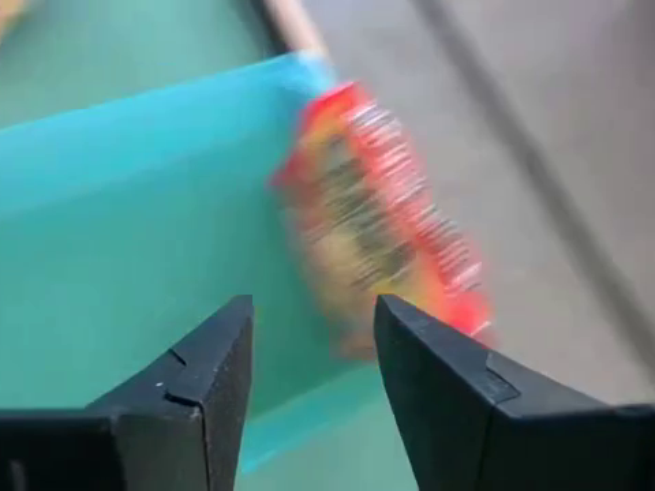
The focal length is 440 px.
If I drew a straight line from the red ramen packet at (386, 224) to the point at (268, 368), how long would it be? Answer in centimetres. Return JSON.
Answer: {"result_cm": 11.7}
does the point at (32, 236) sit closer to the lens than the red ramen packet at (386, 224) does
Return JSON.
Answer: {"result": false}
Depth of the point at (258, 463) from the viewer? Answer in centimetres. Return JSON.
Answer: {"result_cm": 24.7}
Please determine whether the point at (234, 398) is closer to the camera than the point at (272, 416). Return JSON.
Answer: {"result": true}
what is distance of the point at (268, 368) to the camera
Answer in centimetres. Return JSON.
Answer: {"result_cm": 26.6}
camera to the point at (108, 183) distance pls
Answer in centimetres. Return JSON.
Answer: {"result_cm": 27.2}
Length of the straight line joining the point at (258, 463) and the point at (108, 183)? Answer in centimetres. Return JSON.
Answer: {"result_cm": 19.2}
